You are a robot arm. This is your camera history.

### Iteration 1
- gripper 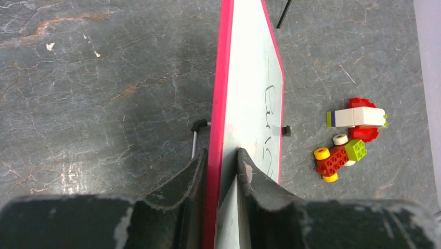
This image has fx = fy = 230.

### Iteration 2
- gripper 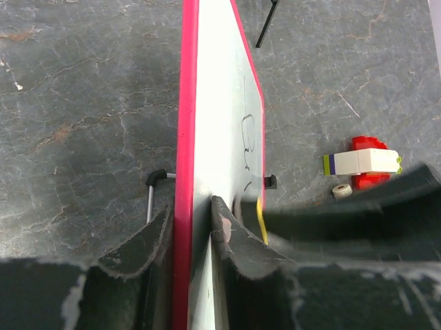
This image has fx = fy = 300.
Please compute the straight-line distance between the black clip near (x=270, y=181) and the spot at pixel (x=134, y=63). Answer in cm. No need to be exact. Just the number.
22
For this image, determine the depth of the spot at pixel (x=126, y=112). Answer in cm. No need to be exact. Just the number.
32
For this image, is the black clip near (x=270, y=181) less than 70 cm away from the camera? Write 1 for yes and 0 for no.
1
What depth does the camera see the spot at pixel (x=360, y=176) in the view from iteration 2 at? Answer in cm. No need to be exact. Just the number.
50
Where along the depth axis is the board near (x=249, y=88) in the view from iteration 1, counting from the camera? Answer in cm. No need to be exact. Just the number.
17
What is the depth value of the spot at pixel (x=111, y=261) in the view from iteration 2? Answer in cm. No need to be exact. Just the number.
7
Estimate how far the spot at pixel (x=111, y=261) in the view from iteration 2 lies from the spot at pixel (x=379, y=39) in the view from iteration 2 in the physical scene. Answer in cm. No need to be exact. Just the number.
70
